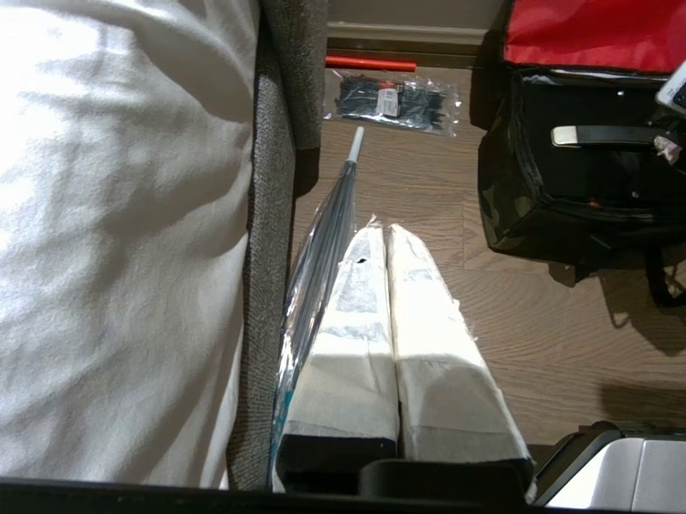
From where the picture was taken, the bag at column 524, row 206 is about six hundred eight millimetres away.
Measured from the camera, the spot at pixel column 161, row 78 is two hundred seventeen millimetres away.
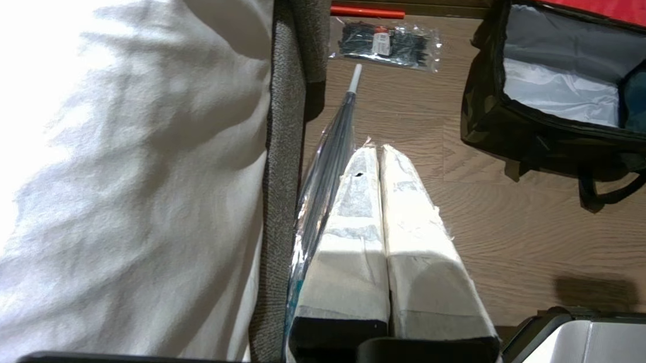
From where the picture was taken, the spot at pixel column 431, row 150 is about seven hundred twenty-two millimetres away.
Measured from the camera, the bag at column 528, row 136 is six hundred twelve millimetres away.
